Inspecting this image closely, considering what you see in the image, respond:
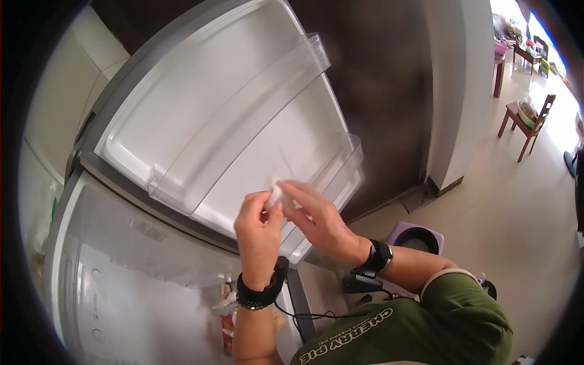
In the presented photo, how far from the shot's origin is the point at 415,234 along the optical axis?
31.43 inches

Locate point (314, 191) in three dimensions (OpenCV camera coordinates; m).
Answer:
(0.015, 0.002, 0.282)

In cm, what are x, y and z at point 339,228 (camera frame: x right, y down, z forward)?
(4.9, 5.4, 25.6)

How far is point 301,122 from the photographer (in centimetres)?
42.3

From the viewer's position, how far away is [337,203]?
71.2 cm

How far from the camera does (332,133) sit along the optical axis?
48.6cm

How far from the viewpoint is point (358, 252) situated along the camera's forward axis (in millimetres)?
257

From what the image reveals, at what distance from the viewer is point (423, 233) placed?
0.79 metres

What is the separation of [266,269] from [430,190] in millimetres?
1375

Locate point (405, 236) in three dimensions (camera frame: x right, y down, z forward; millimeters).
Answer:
(484, 223, 785)

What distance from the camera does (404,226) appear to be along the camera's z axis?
31.14 inches

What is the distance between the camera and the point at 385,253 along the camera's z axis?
0.26 metres

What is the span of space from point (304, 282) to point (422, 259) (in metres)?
0.54

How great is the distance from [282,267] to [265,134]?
10.37 inches

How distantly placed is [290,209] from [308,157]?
0.835ft

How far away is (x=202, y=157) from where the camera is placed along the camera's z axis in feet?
0.93
